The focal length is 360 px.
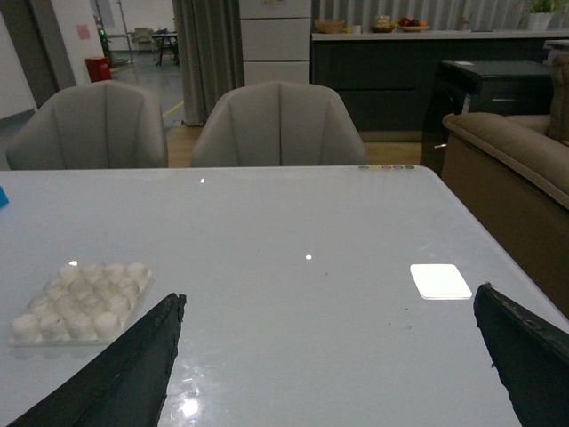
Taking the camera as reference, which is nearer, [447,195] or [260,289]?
[260,289]

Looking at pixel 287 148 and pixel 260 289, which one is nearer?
pixel 260 289

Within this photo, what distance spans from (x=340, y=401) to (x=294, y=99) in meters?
0.81

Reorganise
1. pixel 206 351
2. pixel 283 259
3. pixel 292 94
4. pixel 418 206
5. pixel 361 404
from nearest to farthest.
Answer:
pixel 361 404
pixel 206 351
pixel 283 259
pixel 418 206
pixel 292 94

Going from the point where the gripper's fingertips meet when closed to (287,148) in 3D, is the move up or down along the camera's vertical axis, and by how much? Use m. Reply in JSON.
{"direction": "up", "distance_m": 0.220}

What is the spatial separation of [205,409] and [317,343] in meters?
0.14

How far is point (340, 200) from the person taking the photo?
2.419 feet

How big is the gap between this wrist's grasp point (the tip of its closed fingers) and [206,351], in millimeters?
345

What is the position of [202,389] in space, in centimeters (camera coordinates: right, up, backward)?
(-8.5, -17.7, -36.4)

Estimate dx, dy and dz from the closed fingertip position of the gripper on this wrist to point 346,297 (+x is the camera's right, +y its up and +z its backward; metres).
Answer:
(0.076, -0.086, -0.383)

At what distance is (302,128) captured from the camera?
3.254ft

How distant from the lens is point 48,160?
1024 millimetres

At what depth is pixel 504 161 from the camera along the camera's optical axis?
4.019 feet

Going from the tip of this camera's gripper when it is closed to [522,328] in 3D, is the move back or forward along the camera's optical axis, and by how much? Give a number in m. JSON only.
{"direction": "back", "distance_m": 0.021}

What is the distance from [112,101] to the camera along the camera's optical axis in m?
0.99

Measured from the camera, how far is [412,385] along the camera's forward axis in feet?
1.20

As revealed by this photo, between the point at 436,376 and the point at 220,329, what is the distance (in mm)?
249

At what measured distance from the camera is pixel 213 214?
69.2 cm

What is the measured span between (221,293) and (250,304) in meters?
0.05

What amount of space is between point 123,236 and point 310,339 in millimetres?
398

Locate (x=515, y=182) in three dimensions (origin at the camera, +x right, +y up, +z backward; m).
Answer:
(0.762, 0.116, -1.161)

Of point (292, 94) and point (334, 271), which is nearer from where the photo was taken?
point (334, 271)

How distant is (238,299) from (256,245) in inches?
5.20

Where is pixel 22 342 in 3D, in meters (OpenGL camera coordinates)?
(-0.307, -0.145, -0.410)

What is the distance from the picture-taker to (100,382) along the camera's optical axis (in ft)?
0.22

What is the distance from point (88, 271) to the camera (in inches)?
18.98

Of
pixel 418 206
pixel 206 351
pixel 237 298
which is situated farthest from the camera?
pixel 418 206
